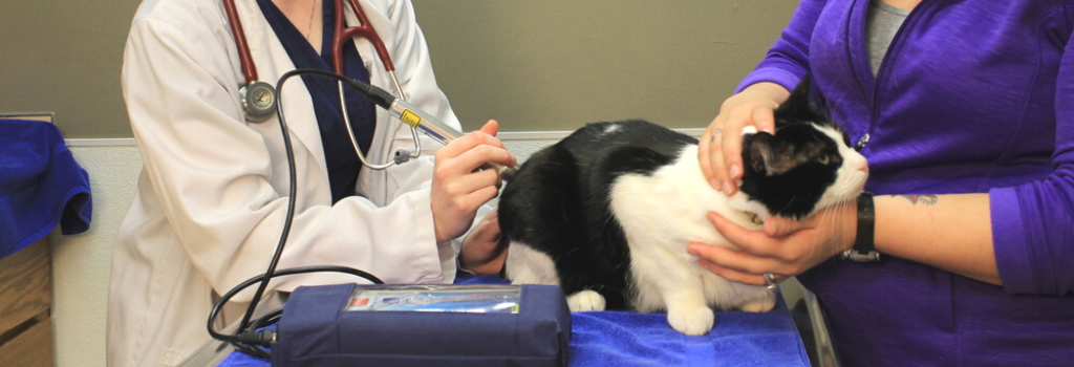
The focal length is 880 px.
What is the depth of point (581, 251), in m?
1.146
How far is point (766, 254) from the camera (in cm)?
93.7
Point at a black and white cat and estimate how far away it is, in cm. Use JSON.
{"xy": [661, 209], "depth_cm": 105.6}
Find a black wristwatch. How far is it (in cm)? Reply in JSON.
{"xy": [863, 232], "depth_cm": 90.6}
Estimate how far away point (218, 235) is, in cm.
107.5
